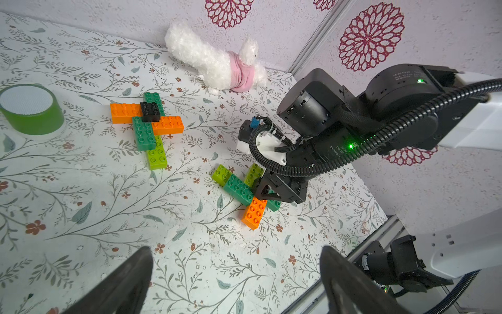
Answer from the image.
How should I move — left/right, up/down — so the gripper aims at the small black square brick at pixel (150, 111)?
17.2 cm left and 0.3 cm up.
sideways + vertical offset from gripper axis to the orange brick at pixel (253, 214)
The in-plane displacement from the gripper axis to the orange brick at pixel (253, 214) amounts to 3.0 cm right and 17.1 cm down.
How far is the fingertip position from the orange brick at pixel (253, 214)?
26.8 cm from the fingertips.
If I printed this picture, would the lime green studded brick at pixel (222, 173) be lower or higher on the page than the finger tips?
The lime green studded brick at pixel (222, 173) is higher in the picture.
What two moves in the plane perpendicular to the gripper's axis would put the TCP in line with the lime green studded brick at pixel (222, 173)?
The gripper should go 3.7 cm left and 12.1 cm down.
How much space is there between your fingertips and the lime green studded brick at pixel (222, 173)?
Distance is 29.5 cm.
